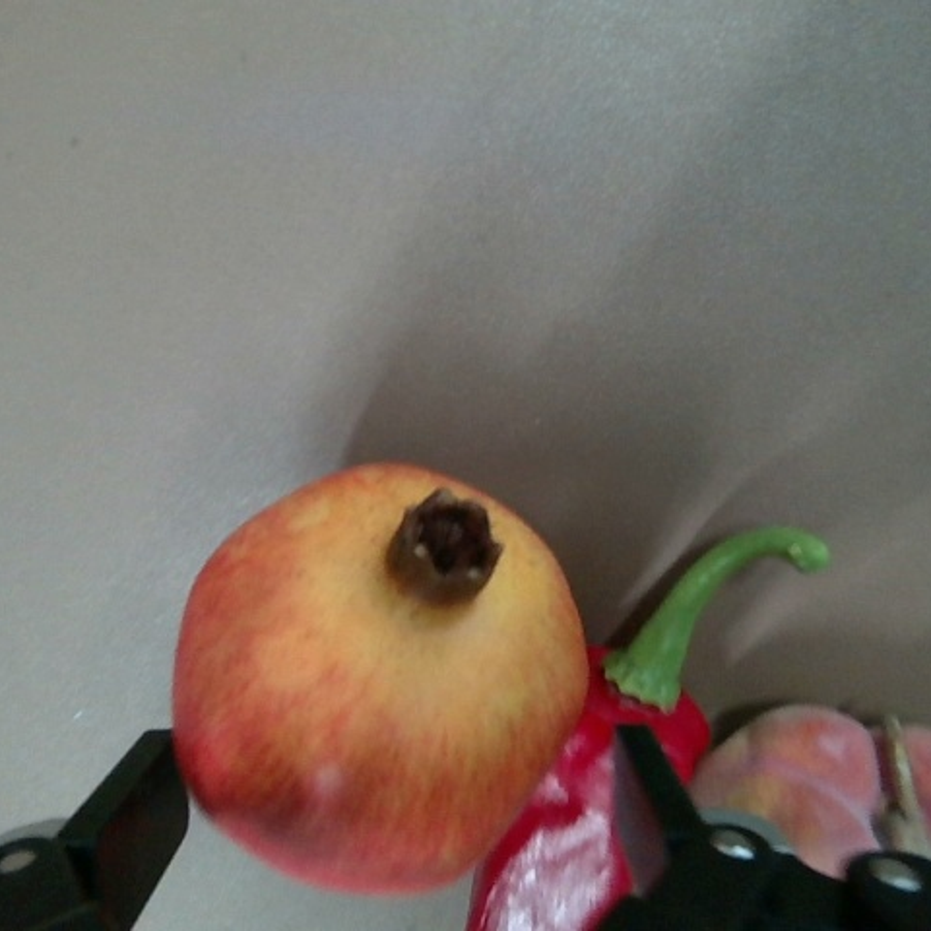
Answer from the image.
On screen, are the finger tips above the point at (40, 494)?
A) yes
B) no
B)
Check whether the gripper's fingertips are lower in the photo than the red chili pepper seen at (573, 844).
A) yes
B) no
B)
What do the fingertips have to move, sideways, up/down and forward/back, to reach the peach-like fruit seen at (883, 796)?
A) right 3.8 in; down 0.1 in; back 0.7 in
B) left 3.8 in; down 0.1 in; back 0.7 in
A)
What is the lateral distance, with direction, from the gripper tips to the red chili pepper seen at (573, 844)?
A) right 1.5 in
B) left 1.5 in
A)
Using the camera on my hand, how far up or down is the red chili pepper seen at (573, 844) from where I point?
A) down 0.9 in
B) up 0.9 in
A)
